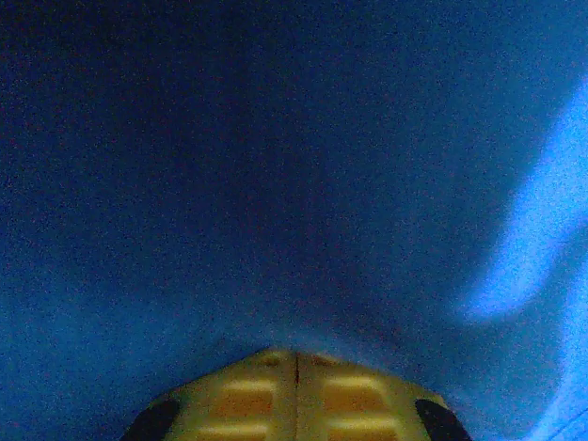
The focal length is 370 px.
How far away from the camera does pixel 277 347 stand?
0.082 metres

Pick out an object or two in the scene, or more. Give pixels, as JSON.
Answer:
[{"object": "blue cloth", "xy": [274, 162]}]

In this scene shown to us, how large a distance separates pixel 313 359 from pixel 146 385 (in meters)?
0.035

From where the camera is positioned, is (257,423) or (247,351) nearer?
(257,423)

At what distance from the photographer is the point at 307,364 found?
0.250 feet

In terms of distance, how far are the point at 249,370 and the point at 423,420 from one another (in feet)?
0.109

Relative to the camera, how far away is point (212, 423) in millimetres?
58

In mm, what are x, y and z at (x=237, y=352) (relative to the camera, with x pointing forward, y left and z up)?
(79, 12, -28)

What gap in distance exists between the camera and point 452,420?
5.8 centimetres

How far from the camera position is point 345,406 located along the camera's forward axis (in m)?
0.061

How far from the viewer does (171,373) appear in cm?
7.5

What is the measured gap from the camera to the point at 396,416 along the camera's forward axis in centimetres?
5.9

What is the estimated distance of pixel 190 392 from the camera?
66mm

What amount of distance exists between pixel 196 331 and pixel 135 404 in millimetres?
19

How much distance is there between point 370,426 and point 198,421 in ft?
0.089

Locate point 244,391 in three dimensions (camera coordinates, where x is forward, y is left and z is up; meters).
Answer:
(0.069, 0.009, -0.032)
